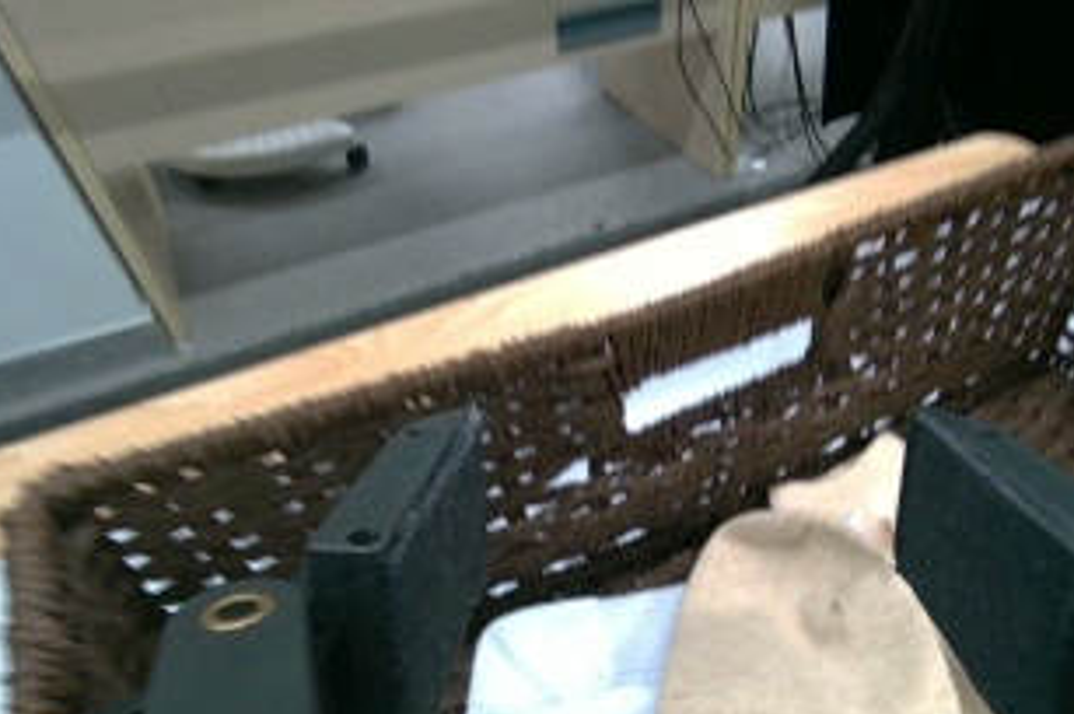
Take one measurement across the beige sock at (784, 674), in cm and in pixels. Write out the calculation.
True size ~ 8.0 cm
Endpoints: (667, 673), (951, 677)
Apparent size = sqrt((951 - 667)**2 + (677 - 673)**2) = 284 px
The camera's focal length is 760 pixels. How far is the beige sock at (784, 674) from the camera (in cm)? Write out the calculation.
Distance from the camera = focal length * true size / apparent size = 760 * 8.0 / 284 = 21.4 cm
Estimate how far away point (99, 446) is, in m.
0.37
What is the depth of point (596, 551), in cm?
28.1
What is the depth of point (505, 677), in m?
0.23
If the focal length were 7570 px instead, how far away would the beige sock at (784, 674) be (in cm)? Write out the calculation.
Distance from the camera = focal length * true size / apparent size = 7570 * 8.0 / 284 = 213.2 cm
